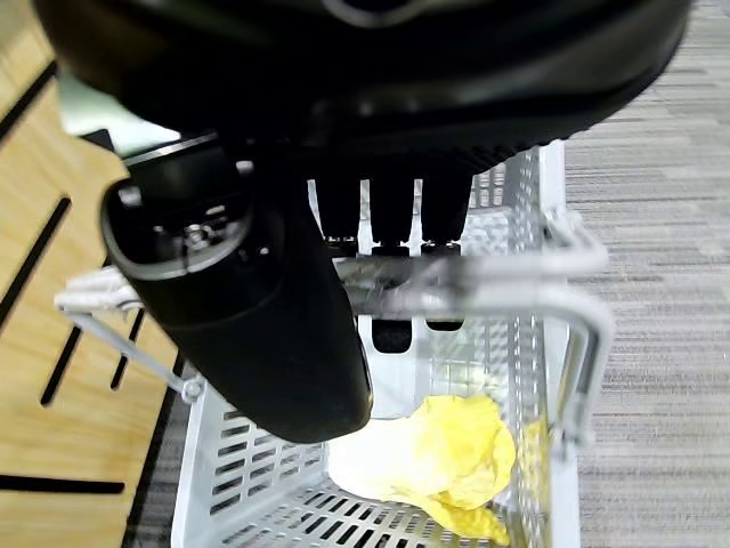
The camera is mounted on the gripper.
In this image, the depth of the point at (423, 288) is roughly 0.096 meters.
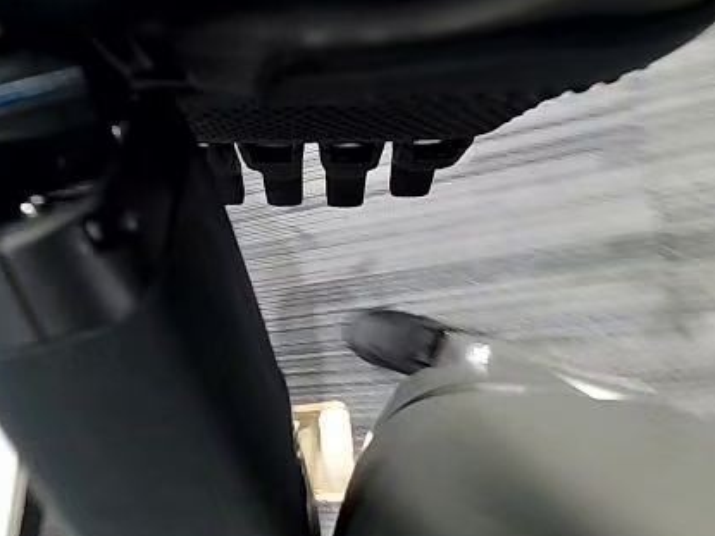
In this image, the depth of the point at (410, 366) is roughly 0.631 meters.
